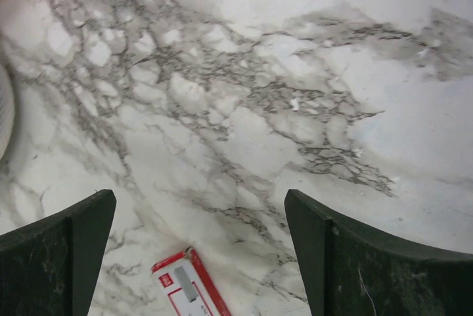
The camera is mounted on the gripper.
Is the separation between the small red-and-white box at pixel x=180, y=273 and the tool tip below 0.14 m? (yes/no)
yes
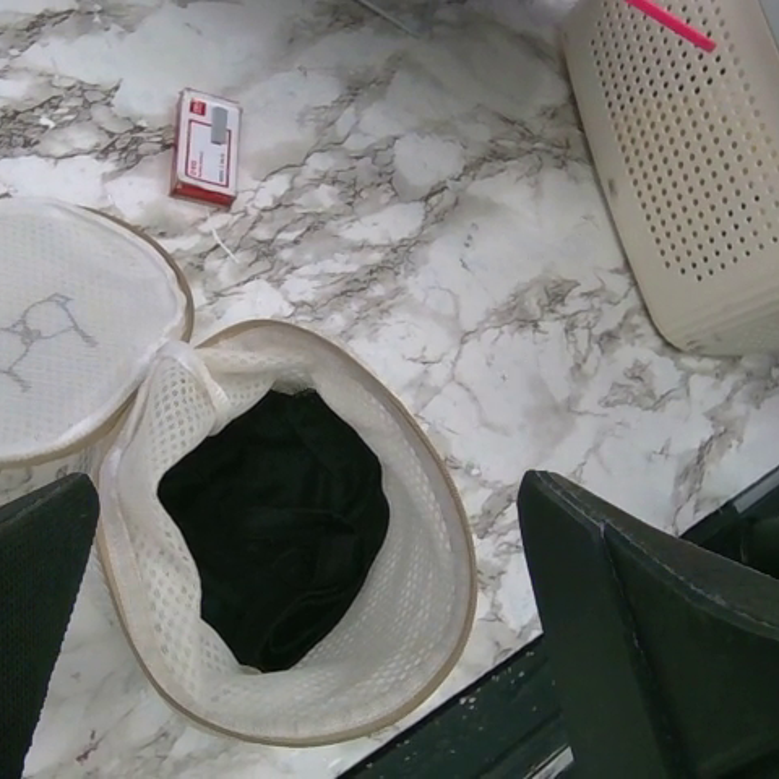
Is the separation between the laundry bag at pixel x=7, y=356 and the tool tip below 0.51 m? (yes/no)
yes
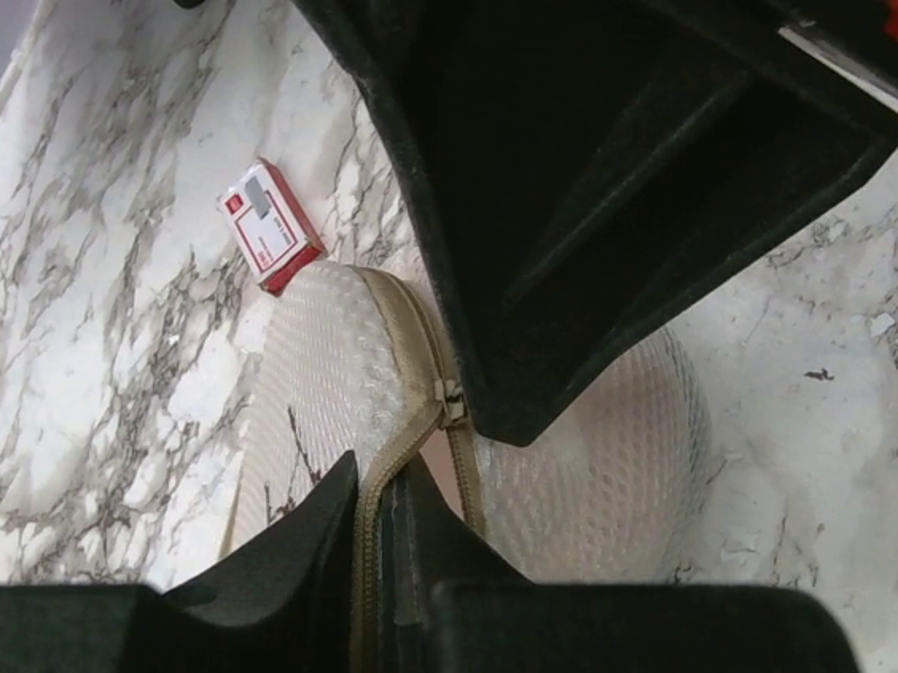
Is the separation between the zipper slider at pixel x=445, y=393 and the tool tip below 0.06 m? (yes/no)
yes
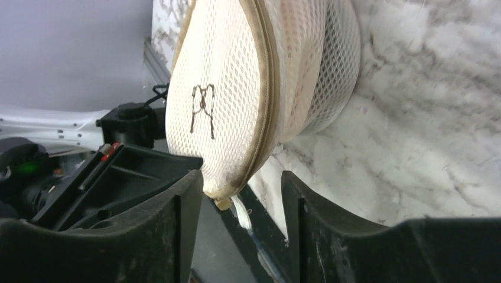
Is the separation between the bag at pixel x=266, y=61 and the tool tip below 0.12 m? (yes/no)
yes
